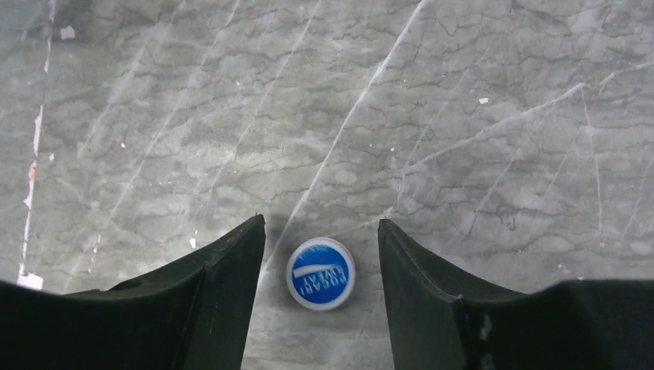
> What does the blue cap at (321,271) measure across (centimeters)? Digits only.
3.0
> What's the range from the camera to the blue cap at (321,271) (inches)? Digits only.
5.6
